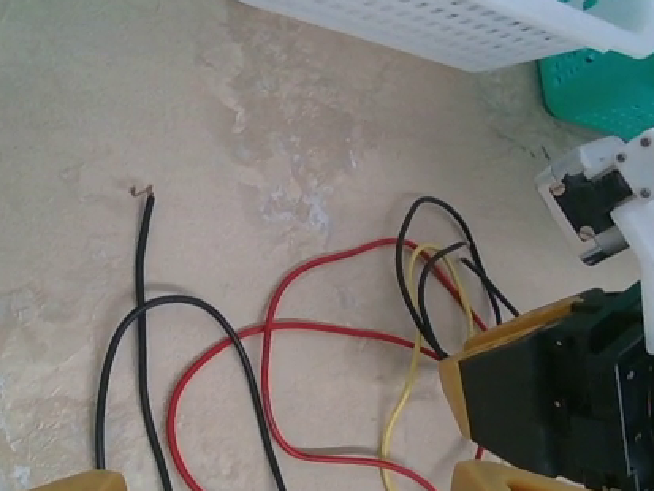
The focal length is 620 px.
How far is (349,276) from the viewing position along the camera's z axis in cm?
32.1

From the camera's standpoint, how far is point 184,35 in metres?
0.297

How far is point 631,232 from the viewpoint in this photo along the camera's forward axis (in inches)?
8.45

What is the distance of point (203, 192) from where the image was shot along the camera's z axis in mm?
282

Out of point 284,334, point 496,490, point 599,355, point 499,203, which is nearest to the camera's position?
point 496,490

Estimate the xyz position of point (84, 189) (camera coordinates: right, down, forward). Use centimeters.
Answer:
(-10.0, -2.3, 24.9)

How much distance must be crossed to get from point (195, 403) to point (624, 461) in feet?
0.530

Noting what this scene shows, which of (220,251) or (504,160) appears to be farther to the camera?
(504,160)

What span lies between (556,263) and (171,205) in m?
0.277

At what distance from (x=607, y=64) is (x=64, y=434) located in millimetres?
385

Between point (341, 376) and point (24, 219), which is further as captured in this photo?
point (341, 376)

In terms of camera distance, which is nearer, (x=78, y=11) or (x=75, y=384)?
(x=75, y=384)

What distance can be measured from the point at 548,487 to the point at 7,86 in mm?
244

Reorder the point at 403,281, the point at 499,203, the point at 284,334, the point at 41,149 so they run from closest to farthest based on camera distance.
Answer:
1. the point at 41,149
2. the point at 284,334
3. the point at 403,281
4. the point at 499,203

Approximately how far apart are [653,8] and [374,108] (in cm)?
16.2

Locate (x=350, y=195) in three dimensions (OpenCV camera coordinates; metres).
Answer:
(0.012, -0.027, 0.335)

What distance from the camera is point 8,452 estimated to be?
209mm

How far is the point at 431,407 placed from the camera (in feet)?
1.092

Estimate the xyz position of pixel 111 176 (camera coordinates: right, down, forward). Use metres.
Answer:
(-0.092, -0.029, 0.258)

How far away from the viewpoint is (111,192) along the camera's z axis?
0.256 m

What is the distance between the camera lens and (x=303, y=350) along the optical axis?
0.294m

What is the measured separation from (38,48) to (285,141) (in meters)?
0.123

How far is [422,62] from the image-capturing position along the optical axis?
1.308ft
